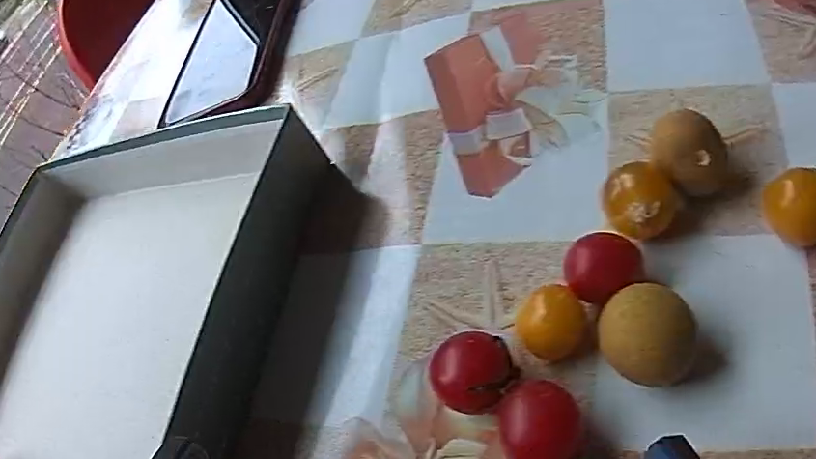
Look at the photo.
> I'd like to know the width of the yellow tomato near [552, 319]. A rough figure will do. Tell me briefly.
I'd put it at 20 millimeters.
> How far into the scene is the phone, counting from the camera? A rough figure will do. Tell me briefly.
Around 318 millimeters.
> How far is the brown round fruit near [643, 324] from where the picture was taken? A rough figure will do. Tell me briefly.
Maybe 140 millimeters.
